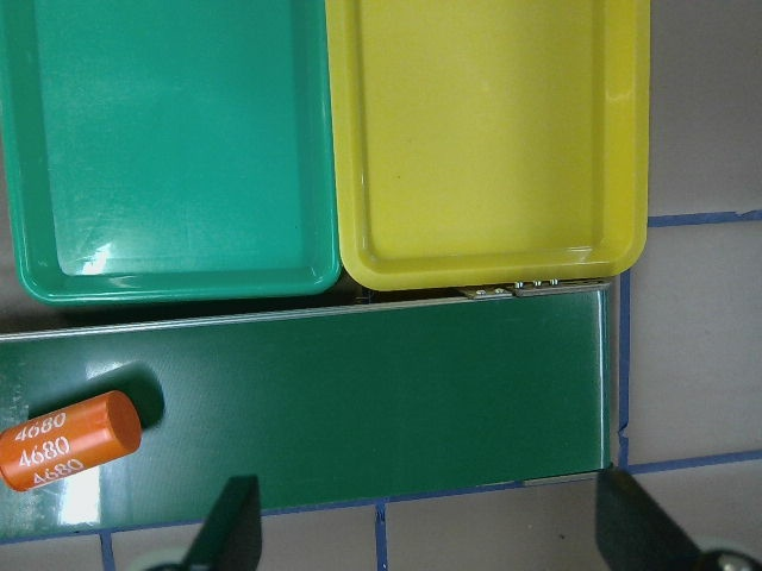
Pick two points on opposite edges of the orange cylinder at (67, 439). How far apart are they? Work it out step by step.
Actual span ≈ 4.6 cm
Edges: (56, 410), (79, 471)
Apparent span = sqrt((79 - 56)^2 + (471 - 410)^2) = 65 px
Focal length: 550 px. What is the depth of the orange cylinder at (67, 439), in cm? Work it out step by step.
Depth = focal length * actual span / apparent span = 550 * 4.6 / 65 = 38.9 cm
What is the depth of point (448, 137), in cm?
47.0
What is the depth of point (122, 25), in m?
0.431
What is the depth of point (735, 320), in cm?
52.5
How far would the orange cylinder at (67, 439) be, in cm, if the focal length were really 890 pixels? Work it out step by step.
Depth = focal length * actual span / apparent span = 890 * 4.6 / 65 = 63.0 cm
